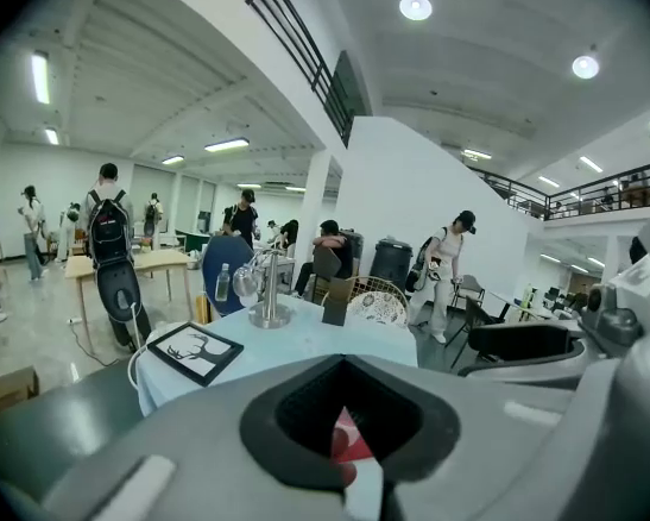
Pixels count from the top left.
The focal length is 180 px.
Let me know the depth of pixel (488, 250). Answer in inches.
Answer: Its depth is about 98.7 in.
Pixel (395, 110) is how far from the camera? Answer in inches.
Answer: Somewhere near 144.4 in.
Distance, pixel (210, 346) to pixel (354, 410)? Answer in inches.
Answer: Looks like 17.5 in.
Pixel (396, 359) from pixel (395, 110), distance? Answer in inches.
Answer: My estimate is 217.4 in.
What distance separates pixel (409, 165) from pixel (218, 258)? Answer in inches.
Answer: Just about 130.0 in.
Which of these two is further from the camera: pixel (354, 410), pixel (210, 346)?
Answer: The more distant is pixel (210, 346).
In this picture, how far from the camera is pixel (409, 165)? Answer in inches.
Answer: Its depth is about 112.3 in.
What distance is pixel (218, 258) from the camera at? Answer in inches.
Answer: 45.6 in from the camera.
